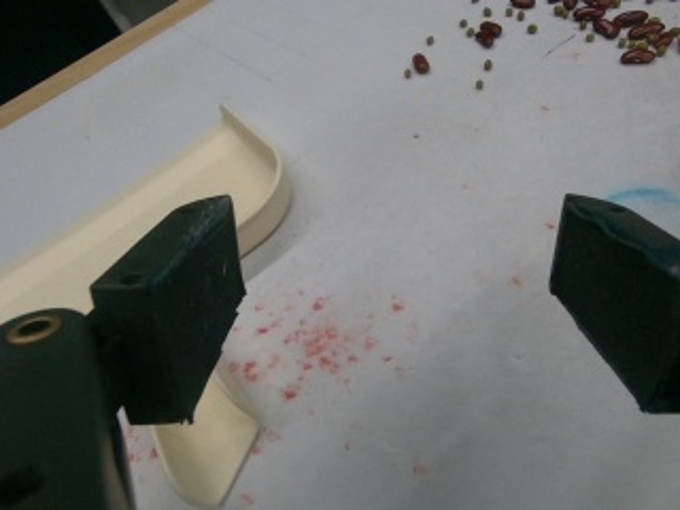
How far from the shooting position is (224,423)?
16.3 centimetres

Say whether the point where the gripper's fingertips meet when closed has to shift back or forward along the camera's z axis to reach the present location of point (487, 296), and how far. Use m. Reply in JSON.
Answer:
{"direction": "forward", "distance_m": 0.060}

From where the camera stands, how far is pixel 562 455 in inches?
5.13

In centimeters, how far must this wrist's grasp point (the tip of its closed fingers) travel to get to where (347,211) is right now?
10.6

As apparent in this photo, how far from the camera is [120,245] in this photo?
24.2cm

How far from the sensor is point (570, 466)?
128mm

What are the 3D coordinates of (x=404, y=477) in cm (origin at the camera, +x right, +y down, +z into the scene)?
(2.0, 6.8, 14.0)

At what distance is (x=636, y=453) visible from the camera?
12.5cm

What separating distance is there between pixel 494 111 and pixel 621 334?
0.16 m

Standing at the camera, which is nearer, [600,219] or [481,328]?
[600,219]

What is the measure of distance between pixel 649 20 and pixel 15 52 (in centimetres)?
174.3

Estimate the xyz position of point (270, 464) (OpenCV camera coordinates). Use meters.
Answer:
(-0.023, 0.070, 0.155)

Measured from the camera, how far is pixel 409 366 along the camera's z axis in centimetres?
16.0

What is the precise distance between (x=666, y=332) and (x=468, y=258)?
105 millimetres

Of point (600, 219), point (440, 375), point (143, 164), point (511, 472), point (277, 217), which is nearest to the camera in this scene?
point (600, 219)

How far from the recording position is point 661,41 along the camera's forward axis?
0.706 feet

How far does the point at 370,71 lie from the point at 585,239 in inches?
8.25

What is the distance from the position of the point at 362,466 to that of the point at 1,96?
6.056 ft

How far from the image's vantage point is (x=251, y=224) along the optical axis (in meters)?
0.20

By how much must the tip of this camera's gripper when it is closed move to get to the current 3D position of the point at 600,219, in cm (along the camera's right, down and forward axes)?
(4.2, -0.3, -1.4)

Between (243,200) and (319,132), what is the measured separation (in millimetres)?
56

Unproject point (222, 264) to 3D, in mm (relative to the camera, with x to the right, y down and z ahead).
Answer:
(-25, 2, 102)

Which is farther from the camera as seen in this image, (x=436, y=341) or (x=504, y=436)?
(x=436, y=341)

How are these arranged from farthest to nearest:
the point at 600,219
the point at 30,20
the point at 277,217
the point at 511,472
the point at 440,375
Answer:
1. the point at 30,20
2. the point at 277,217
3. the point at 440,375
4. the point at 511,472
5. the point at 600,219

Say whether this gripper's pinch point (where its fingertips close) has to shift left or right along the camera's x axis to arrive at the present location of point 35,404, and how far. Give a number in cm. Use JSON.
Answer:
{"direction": "left", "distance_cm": 5.1}

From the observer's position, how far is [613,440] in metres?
0.13
